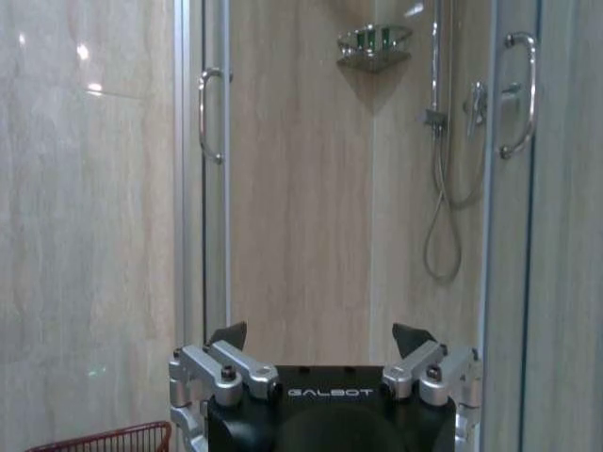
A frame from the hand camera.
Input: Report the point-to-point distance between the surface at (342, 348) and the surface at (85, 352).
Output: approx. 97.8 cm
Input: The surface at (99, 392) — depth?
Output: approx. 97.2 cm
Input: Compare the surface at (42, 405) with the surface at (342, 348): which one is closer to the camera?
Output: the surface at (42, 405)
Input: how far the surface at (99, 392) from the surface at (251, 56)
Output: approx. 101.1 cm
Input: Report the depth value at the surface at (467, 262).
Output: approx. 103.9 cm
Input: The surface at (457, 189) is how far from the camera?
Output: approx. 107.1 cm
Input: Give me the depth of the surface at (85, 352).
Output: approx. 95.0 cm
